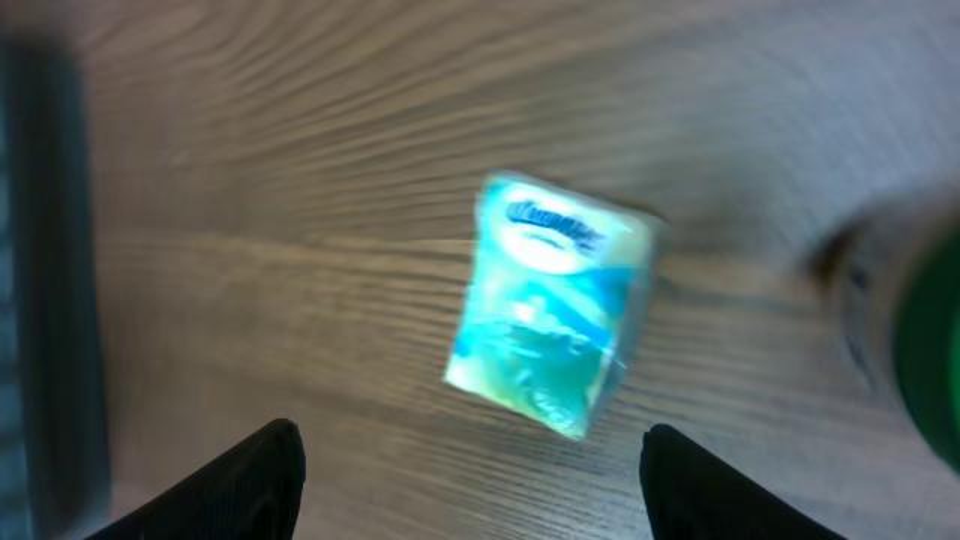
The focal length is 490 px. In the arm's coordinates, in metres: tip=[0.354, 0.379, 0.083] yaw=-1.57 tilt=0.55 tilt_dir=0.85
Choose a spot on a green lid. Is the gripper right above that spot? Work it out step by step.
Green lid: at (927, 315)
Where the gripper would land: (557, 369)
Error right in the picture ≈ 0.097 m
Error up in the picture ≈ 0.020 m
Picture right, in the arm's axes = (cos(yaw), sin(yaw)) = (cos(-1.57), sin(-1.57)) = (0.001, -1.000)
Picture up, in the arm's axes = (-sin(yaw), cos(yaw)) = (1.000, 0.001)
Move = error right × picture right + error up × picture up = 0.097 × (0.001, -1.000) + 0.020 × (1.000, 0.001) = (0.020, -0.097) m
Target = tip + move = (0.354, 0.379) + (0.020, -0.097) = (0.374, 0.282) m
Length of the move = √(0.020² + (-0.097)²) = 0.099 m
Lined up (within 0.02 m)? 0.099 ≥ 0.02, so no
